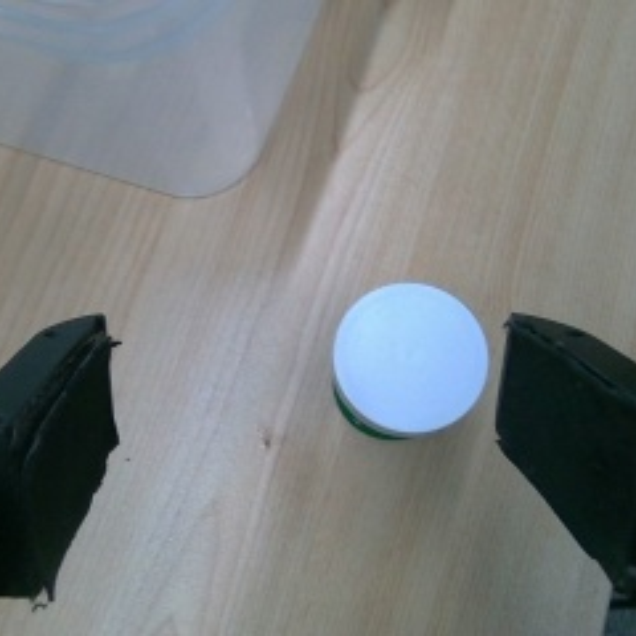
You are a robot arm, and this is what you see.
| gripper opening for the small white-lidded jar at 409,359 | 4.1 cm. |
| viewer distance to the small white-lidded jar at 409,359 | 15.1 cm. |
